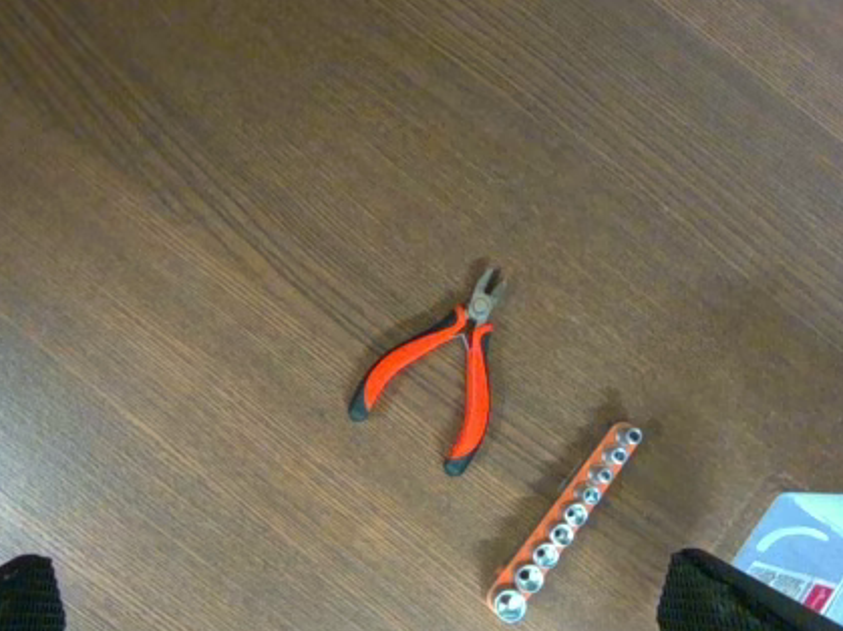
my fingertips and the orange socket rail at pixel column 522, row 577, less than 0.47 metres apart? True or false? True.
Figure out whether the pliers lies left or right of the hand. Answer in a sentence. To center on the pliers, the arm must translate right.
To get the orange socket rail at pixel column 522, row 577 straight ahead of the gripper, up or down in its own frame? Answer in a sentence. In the gripper's frame, pointing straight at the orange socket rail at pixel column 522, row 577 requires the gripper to move down.
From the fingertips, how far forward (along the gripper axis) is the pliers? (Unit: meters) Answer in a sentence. The forward offset of the pliers from the gripper's fingertips along the approach axis is 0.252 metres.
